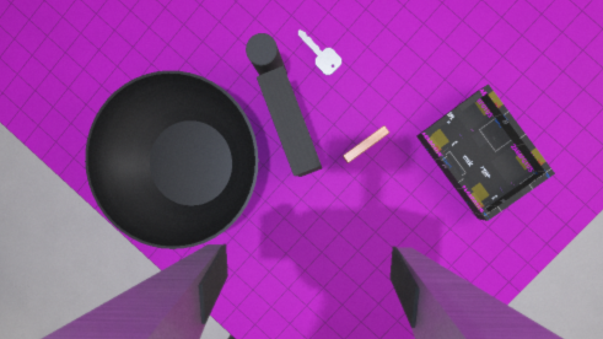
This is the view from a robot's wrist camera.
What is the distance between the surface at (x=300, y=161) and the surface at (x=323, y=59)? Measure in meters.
0.130 m
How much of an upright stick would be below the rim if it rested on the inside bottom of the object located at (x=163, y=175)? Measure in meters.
0.046 m
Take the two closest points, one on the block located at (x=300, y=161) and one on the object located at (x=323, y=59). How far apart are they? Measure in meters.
0.034 m
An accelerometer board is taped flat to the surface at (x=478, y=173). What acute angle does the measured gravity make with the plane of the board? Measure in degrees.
90°
